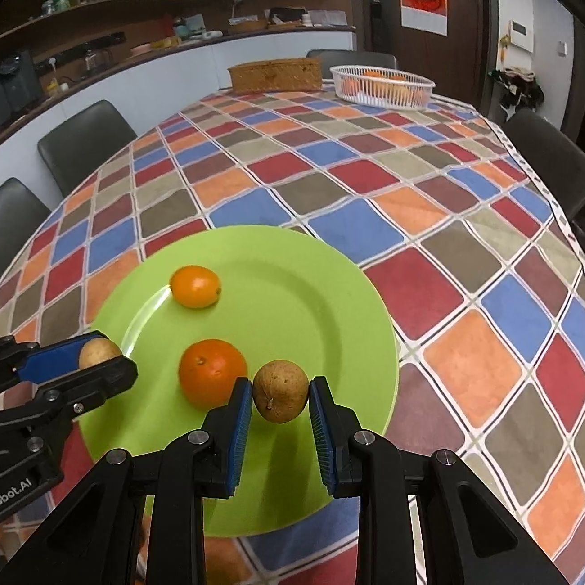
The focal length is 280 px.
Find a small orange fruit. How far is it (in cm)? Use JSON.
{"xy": [195, 285], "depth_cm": 18.2}
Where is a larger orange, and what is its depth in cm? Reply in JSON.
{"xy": [213, 371], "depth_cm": 13.9}
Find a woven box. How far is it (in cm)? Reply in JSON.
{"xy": [275, 75], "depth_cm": 55.6}
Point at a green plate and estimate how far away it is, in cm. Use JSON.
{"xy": [321, 288], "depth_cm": 18.7}
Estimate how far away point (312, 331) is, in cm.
17.9
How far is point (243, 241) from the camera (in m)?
0.218
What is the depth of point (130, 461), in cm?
6.2
